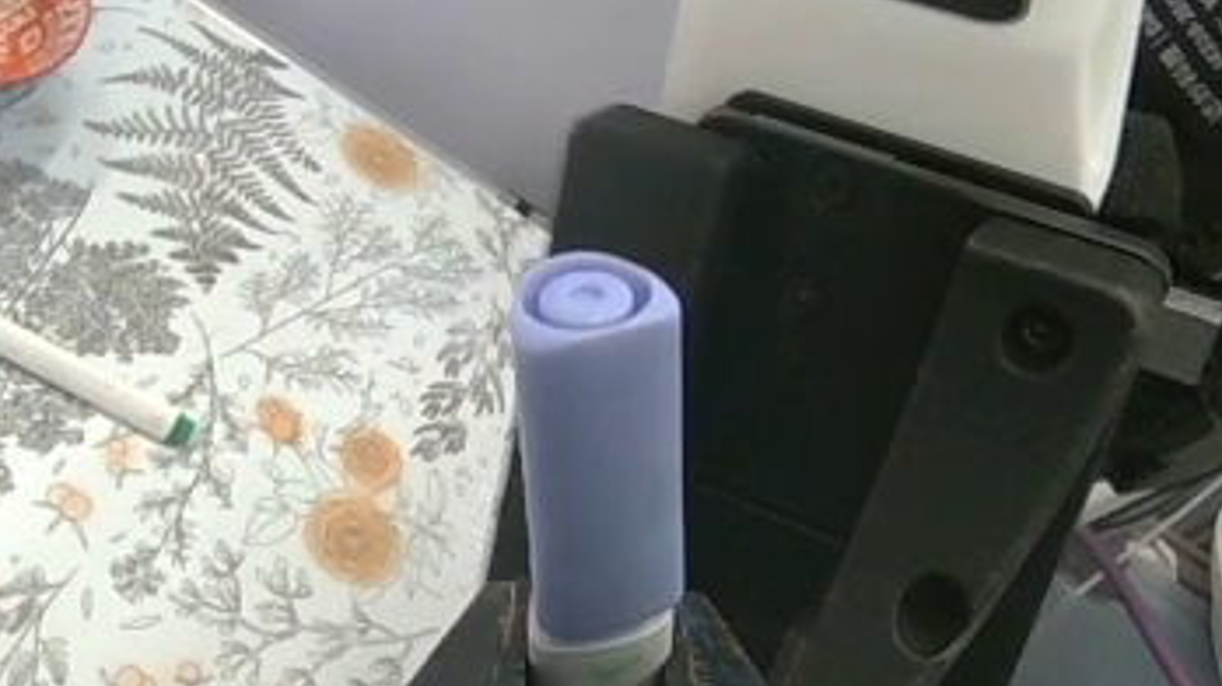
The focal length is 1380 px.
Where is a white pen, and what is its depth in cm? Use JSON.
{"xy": [1, 337], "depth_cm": 47.6}
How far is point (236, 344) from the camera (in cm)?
54.5
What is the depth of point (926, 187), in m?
0.162
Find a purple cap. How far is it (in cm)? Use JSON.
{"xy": [593, 316], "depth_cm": 10.0}
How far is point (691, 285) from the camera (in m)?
0.164
